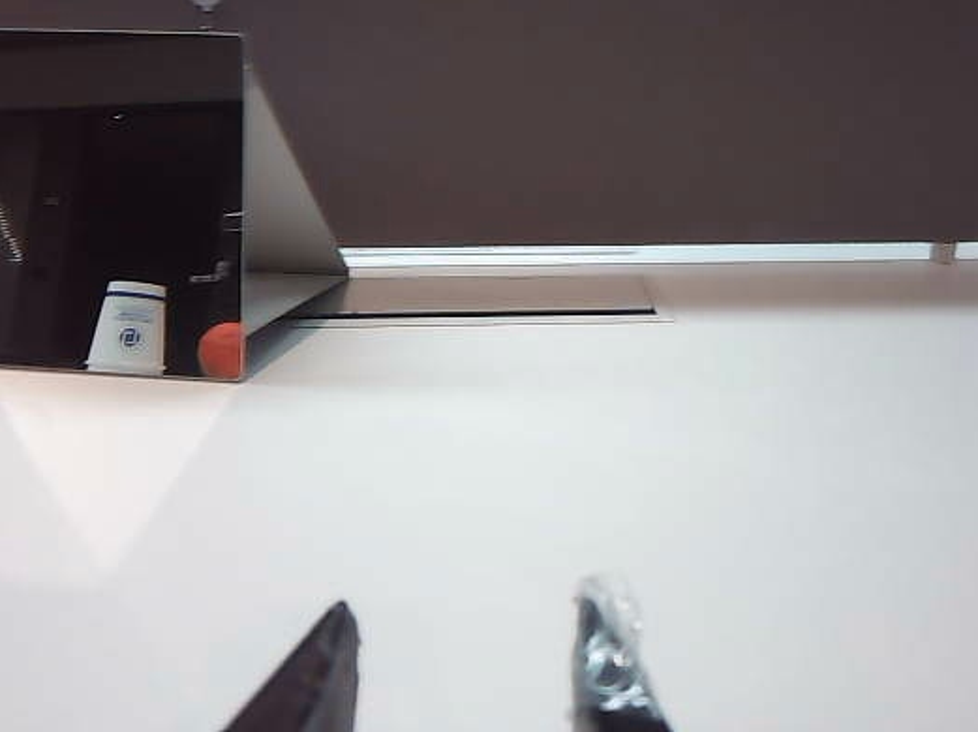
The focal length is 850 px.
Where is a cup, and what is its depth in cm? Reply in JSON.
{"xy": [128, 338], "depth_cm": 59.2}
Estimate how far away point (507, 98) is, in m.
0.77
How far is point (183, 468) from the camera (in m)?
0.48
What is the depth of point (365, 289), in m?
0.76
